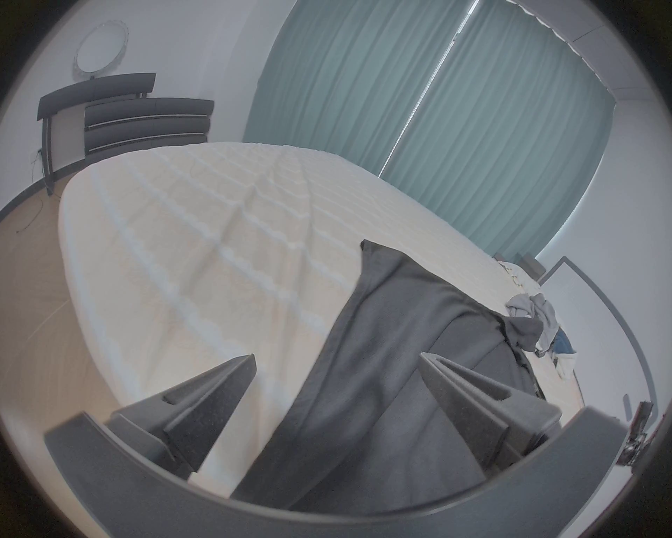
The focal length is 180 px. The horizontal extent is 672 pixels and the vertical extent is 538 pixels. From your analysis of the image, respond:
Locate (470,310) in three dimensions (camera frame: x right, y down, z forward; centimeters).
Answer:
(28.8, 8.8, 32.7)

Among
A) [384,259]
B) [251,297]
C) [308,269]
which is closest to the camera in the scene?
[251,297]

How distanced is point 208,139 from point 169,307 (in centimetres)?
223.4

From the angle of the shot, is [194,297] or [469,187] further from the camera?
[469,187]

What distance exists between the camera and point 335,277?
0.233 m

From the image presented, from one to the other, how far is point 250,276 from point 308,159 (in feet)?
2.261

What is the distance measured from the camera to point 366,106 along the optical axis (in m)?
1.190

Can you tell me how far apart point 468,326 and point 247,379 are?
1.156ft

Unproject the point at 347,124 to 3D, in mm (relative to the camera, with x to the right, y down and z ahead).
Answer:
(106, -1258, 1319)

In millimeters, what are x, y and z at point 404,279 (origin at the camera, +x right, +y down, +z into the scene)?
(113, 17, 287)

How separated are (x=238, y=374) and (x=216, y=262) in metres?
0.137

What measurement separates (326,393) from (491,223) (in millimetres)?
1842

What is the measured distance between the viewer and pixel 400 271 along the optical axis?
299 mm

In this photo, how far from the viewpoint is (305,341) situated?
6.11 inches

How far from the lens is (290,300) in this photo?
178 millimetres

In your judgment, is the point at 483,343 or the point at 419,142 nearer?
the point at 483,343

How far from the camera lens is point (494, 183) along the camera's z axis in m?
1.095

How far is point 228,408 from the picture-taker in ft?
0.200

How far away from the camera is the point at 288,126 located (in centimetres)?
149.5

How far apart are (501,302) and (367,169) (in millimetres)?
1425

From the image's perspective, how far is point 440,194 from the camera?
1334 mm

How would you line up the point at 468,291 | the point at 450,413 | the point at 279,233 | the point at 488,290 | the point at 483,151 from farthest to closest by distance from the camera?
the point at 483,151 > the point at 488,290 > the point at 468,291 > the point at 279,233 > the point at 450,413

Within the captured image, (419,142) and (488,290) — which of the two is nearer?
(488,290)
